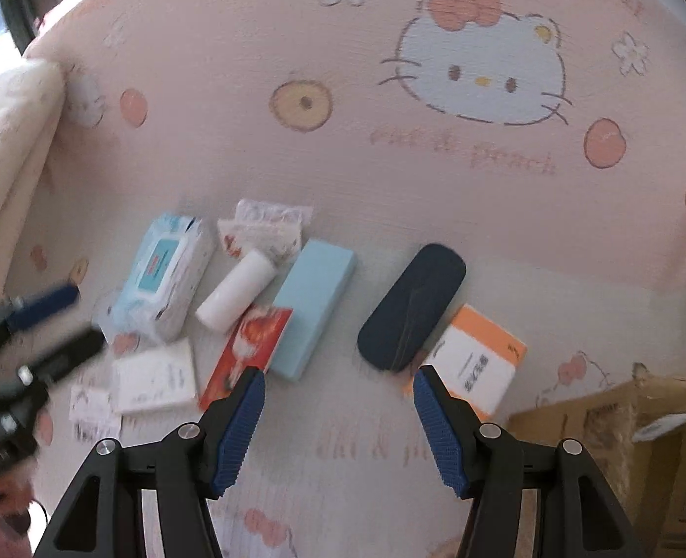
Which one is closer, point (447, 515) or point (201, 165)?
point (447, 515)

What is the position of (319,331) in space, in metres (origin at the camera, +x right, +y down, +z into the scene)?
(-0.023, 0.053, 0.305)

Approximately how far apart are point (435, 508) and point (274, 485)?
0.165 meters

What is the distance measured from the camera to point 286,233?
0.332 metres

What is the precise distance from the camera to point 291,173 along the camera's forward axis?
13.31 inches

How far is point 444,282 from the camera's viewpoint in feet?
0.996

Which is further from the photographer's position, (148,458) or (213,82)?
(213,82)

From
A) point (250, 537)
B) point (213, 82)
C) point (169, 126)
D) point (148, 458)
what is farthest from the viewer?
point (169, 126)

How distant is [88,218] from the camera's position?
1.403 feet

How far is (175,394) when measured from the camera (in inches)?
11.12

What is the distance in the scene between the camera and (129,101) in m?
0.293

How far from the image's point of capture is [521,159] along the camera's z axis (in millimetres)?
268

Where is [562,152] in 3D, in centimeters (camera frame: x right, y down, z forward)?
(24.0, -14.1, 24.6)

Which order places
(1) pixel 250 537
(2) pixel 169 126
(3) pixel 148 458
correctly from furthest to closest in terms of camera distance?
(2) pixel 169 126
(1) pixel 250 537
(3) pixel 148 458

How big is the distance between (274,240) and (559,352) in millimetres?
364

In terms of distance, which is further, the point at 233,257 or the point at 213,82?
the point at 233,257

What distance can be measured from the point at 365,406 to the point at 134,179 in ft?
1.565

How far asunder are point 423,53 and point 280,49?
142mm

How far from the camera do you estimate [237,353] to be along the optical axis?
0.965 ft

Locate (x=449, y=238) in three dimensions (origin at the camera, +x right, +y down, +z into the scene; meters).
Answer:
(0.127, -0.049, 0.345)

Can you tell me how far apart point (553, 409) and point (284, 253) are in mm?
314

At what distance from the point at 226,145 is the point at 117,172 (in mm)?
247

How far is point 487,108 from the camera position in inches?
9.59
